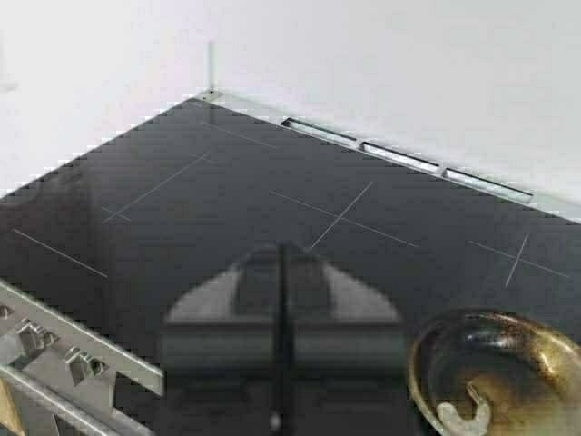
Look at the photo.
Distance from camera to the pan @ <423, 361>: does it exceed 200 millimeters? True or false? True.
Checking: how far is the pan @ <423, 361> from point <254, 113>? Best guess: 540 millimeters.
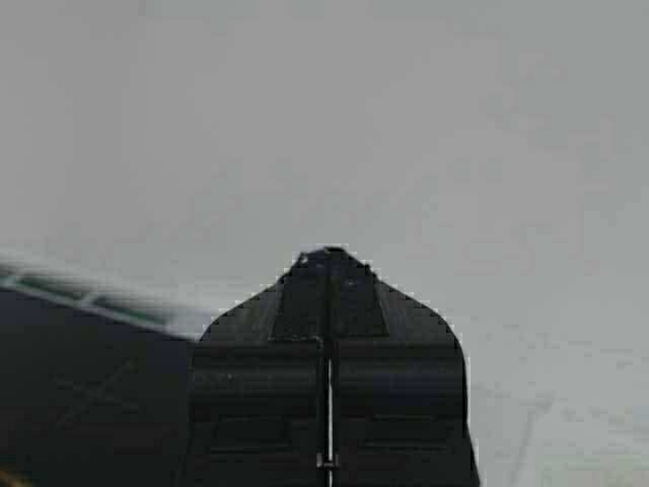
Distance from camera to point <480, 434>: does it exceed 1000 millimeters? True or false? False.
